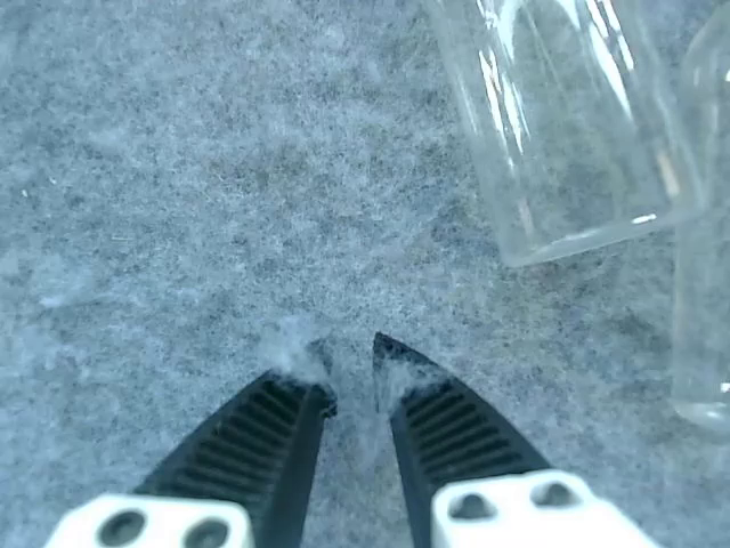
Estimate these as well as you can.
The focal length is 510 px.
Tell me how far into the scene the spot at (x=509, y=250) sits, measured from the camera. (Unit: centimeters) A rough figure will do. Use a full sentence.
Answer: From the viewpoint of this photo, the spot at (x=509, y=250) is 13 centimeters away.
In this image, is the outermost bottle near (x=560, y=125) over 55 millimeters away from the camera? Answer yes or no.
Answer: yes
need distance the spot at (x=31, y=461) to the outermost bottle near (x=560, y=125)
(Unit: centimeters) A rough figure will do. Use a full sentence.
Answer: A straight line from the spot at (x=31, y=461) to the outermost bottle near (x=560, y=125) would be 17 centimeters long.
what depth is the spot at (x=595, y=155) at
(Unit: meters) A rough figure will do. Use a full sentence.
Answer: The spot at (x=595, y=155) has a depth from the camera of 0.13 meters.
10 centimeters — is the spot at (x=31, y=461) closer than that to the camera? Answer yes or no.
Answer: no
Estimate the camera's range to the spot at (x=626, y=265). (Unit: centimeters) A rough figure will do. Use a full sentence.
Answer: In this image, the depth of the spot at (x=626, y=265) is roughly 13 centimeters.
